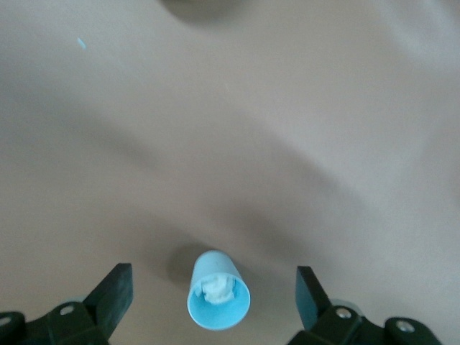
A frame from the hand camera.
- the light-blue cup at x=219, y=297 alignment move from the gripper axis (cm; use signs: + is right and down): (-0.6, 10.7)
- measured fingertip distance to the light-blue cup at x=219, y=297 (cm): 20.5
